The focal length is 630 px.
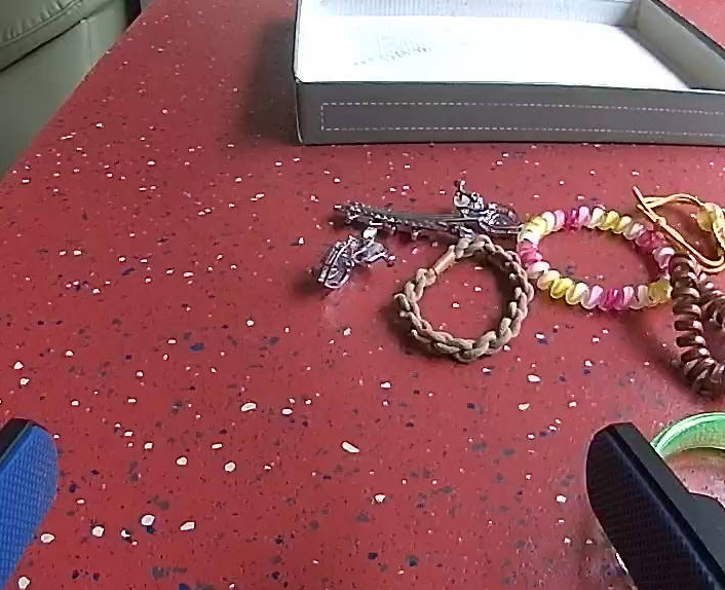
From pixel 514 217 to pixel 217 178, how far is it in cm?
14.3

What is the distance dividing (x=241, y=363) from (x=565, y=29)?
396mm

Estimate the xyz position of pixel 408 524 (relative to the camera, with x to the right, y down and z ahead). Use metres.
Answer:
(0.013, 0.065, 0.171)

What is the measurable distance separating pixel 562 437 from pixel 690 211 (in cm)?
15.8

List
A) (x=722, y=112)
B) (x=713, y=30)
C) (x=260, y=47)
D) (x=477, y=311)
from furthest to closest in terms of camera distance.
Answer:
(x=713, y=30) > (x=260, y=47) > (x=722, y=112) > (x=477, y=311)

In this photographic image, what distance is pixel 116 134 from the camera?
34.0 centimetres

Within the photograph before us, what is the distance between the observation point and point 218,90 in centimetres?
37.5

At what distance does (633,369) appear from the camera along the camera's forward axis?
211 millimetres

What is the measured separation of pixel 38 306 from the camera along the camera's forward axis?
23.4cm

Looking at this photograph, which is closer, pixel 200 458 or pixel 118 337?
pixel 200 458

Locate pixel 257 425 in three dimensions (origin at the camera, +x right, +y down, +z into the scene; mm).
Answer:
(-33, 41, 196)

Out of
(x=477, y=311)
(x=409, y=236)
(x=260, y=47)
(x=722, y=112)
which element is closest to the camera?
(x=477, y=311)

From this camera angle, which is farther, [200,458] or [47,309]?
[47,309]

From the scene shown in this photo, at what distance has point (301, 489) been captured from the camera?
7.05 inches

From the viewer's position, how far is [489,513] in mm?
173

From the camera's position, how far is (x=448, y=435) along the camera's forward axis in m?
0.194

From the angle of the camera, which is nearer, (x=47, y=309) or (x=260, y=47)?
(x=47, y=309)

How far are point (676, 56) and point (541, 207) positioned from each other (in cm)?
25.4

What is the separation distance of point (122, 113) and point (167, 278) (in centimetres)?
16.7

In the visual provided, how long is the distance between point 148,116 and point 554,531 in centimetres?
31.4

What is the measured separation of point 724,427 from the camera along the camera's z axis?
0.177m

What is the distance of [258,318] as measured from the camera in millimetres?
230

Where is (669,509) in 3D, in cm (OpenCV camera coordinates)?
(4.6, 3.3, 8.4)
